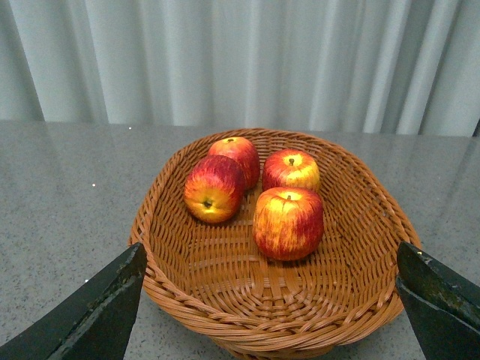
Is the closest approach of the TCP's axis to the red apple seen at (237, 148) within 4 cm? no
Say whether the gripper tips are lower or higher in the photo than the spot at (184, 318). higher
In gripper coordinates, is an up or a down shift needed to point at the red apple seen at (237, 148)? down
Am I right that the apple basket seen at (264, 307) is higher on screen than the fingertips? no
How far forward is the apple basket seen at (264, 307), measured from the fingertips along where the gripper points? 8.5 cm
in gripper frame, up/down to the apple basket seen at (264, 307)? 14.2 cm down
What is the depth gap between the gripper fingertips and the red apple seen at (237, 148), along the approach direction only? 26.4 cm
